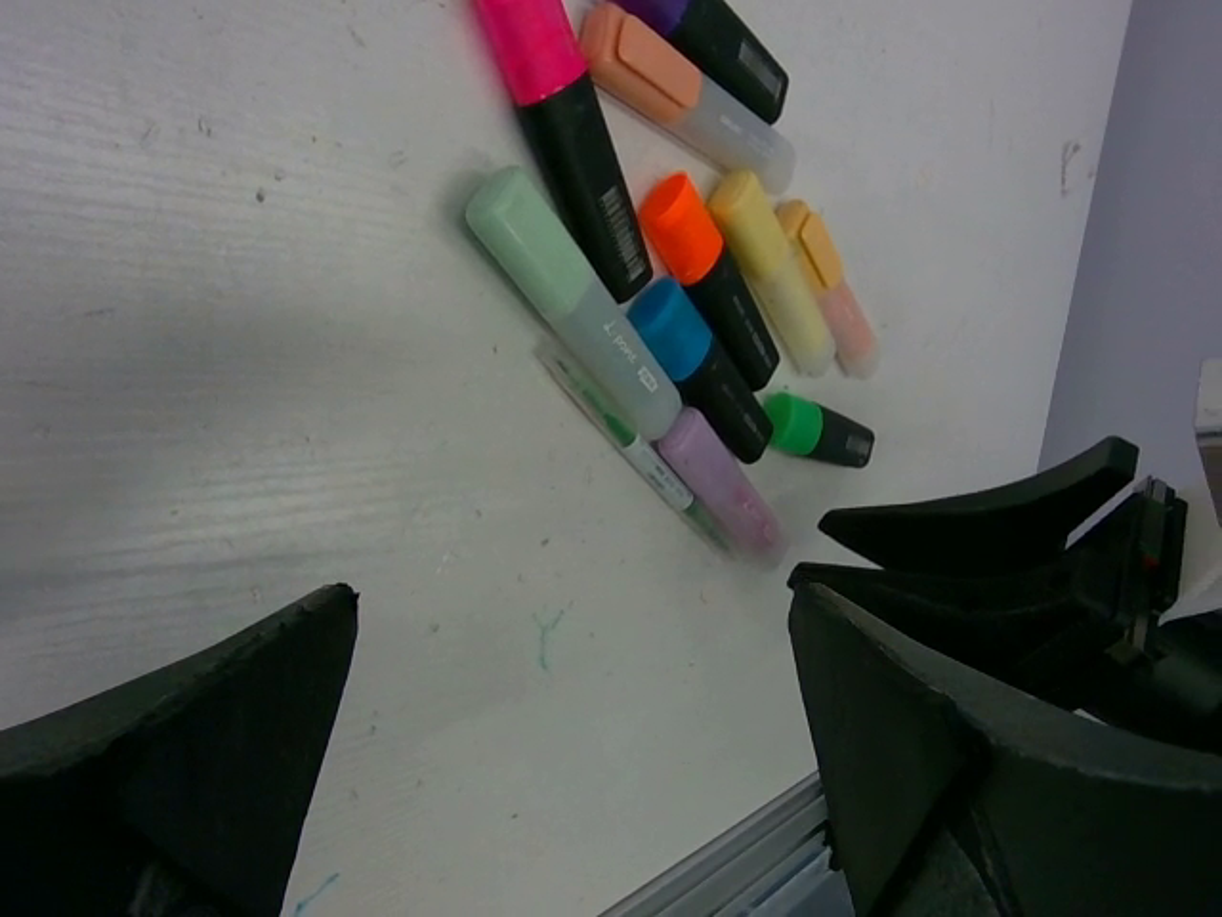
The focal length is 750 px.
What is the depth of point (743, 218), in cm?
29.0
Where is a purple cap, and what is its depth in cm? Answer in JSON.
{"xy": [694, 449], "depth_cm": 29.7}
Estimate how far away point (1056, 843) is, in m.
0.061
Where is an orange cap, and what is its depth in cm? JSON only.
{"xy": [676, 220], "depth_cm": 26.7}
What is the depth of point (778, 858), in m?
0.453
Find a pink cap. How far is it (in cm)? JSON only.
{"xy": [531, 39], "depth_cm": 20.9}
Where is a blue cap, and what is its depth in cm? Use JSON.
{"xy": [663, 316], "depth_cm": 27.1}
